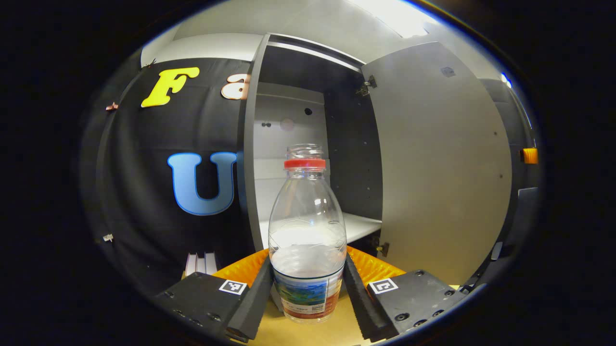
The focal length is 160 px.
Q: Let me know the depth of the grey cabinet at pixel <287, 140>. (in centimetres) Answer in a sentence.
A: The camera is separated from the grey cabinet at pixel <287, 140> by 55.7cm.
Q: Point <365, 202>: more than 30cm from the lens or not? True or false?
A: True.
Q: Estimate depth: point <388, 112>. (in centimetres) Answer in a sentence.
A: The camera sees point <388, 112> at a depth of 35.9cm.
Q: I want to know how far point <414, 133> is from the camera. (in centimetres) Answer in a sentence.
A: Point <414, 133> lies at roughly 30.0cm from the camera.
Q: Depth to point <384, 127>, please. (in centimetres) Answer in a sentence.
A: The z-distance from the camera to point <384, 127> is 38.0cm.
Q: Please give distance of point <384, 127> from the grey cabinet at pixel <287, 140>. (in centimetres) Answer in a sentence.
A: The vector from point <384, 127> to the grey cabinet at pixel <287, 140> has a length of 34.4cm.
